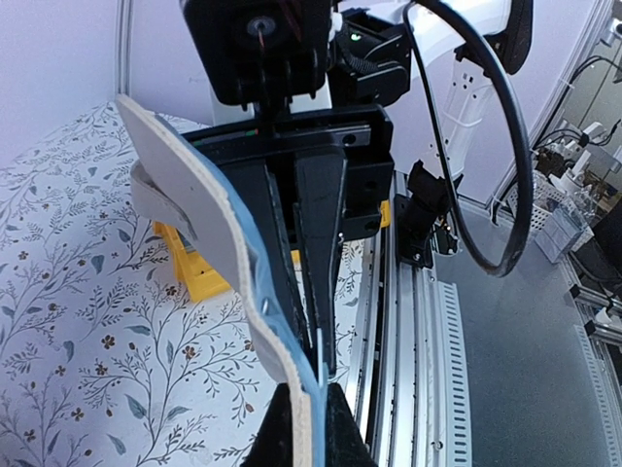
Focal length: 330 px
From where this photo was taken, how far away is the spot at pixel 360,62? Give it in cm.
19.6 cm from the camera.
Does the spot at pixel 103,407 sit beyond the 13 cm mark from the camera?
yes
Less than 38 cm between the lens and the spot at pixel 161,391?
yes
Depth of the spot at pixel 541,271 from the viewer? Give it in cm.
Around 63.7 cm.
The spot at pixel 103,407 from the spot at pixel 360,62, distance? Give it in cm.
Just about 38.3 cm.
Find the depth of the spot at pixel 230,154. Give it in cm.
About 12.1 cm from the camera.
